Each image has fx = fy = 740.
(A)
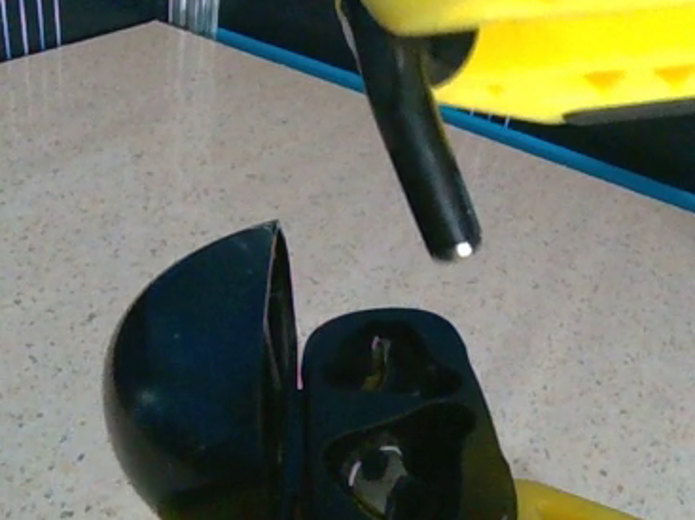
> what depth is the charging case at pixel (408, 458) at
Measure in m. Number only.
0.076
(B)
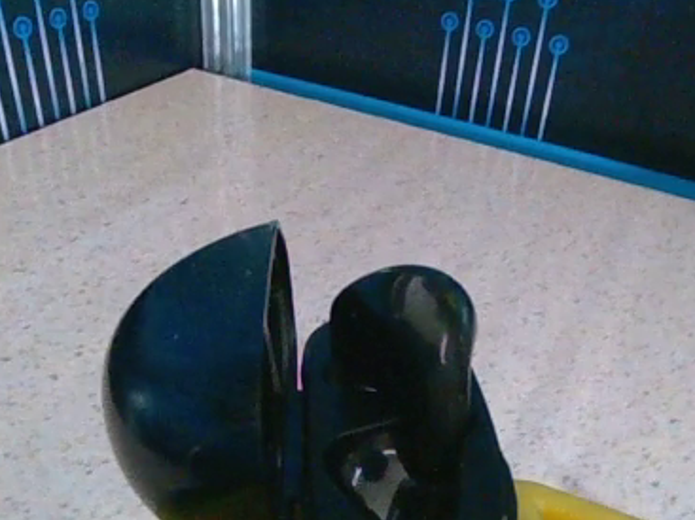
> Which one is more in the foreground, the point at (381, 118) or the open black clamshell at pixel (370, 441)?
open black clamshell at pixel (370, 441)
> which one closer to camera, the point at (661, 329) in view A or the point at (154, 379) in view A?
point at (154, 379) in view A
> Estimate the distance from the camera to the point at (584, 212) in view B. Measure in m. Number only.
0.582
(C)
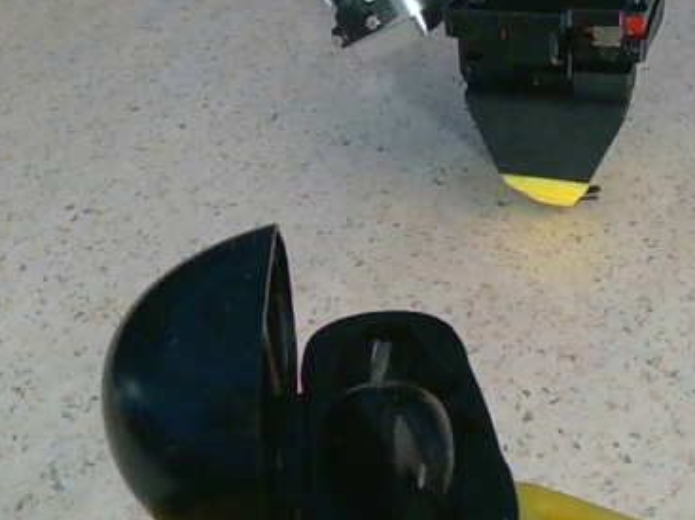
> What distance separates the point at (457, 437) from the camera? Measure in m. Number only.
0.077
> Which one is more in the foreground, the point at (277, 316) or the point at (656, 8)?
point at (277, 316)
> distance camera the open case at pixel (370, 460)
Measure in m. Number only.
0.064
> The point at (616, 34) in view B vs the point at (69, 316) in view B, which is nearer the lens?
point at (69, 316) in view B
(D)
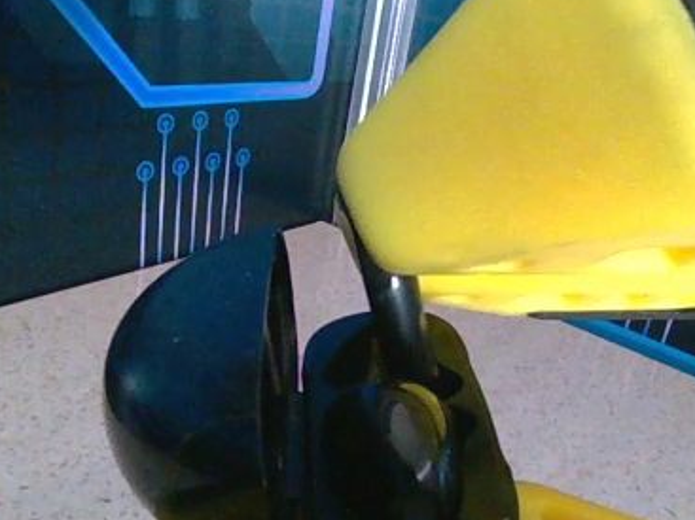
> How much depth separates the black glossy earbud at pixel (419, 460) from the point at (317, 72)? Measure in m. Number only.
0.685
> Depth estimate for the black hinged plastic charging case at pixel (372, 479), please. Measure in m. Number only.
0.065
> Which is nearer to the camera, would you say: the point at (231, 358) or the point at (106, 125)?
point at (231, 358)
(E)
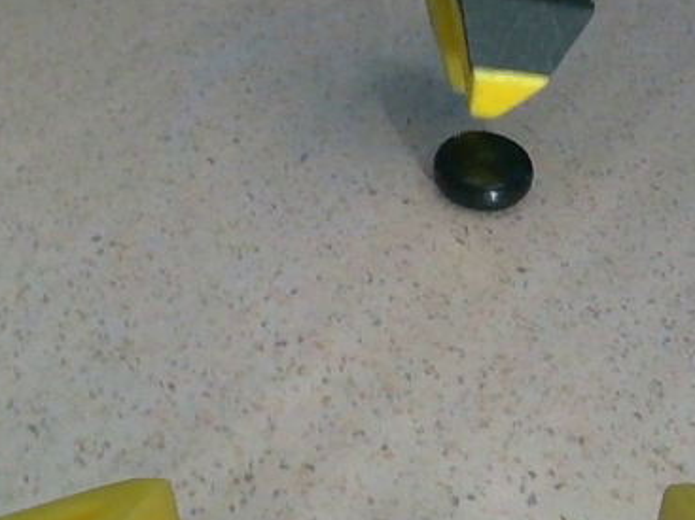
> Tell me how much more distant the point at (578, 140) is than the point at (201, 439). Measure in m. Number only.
0.126
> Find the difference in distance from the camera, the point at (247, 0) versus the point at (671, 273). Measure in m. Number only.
0.179
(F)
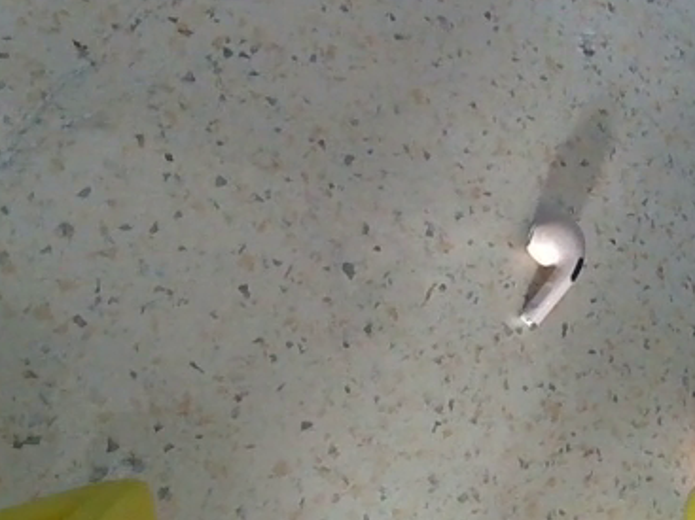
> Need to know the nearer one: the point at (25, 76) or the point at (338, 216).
point at (25, 76)
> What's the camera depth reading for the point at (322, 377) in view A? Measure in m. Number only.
0.085
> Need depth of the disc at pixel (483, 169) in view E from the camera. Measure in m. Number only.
0.348
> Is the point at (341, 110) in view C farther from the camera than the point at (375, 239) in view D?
Yes.
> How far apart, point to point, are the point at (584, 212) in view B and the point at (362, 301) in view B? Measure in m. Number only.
0.538
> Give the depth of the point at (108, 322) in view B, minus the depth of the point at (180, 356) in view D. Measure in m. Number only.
0.373
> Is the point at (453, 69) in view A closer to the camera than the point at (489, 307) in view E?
Yes.
